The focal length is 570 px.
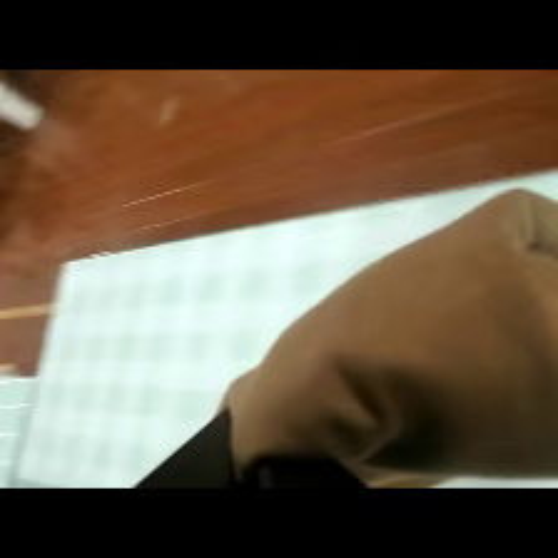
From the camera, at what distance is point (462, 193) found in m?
0.568

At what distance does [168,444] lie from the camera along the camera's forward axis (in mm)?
764

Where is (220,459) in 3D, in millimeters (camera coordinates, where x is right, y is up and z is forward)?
(-6, -40, 151)

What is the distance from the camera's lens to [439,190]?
58.6 cm

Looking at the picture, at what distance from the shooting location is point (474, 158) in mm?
569

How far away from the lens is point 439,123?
608mm

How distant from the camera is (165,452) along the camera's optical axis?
0.763 metres

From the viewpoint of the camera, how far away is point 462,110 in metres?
0.596

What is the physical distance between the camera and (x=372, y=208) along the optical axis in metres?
0.638

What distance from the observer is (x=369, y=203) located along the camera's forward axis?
643 mm

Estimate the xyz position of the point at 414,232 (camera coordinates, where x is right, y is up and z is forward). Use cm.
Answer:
(17.8, 8.0, 58.9)

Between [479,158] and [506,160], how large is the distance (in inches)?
1.07

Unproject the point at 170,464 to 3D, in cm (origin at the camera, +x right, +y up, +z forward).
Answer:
(-1.8, -3.8, 14.2)
